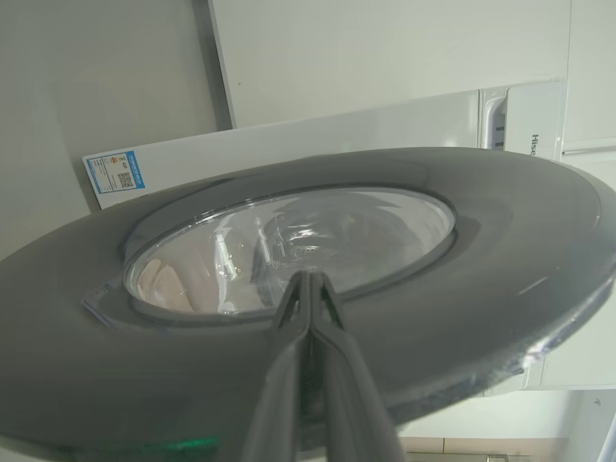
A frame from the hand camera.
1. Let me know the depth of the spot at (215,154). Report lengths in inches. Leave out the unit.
19
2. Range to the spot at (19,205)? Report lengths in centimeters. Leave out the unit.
48
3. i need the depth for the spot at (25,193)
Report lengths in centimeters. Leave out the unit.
49
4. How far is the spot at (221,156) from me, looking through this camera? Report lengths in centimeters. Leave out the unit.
49
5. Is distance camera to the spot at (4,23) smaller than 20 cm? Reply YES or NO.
NO.
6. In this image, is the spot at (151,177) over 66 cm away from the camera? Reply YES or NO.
NO.
